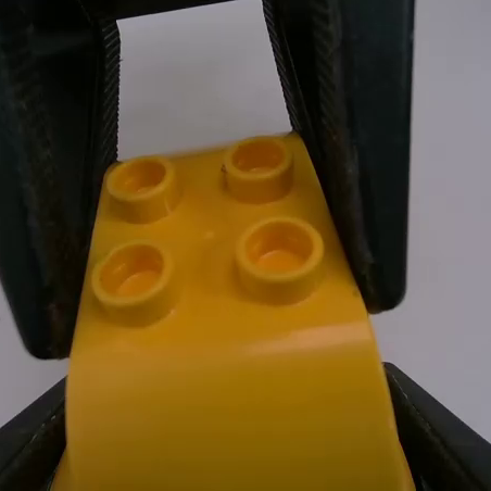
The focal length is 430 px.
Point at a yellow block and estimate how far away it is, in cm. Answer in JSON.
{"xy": [226, 372], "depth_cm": 4.3}
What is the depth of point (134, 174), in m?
0.065
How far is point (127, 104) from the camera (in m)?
0.181
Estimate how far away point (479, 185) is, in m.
0.145
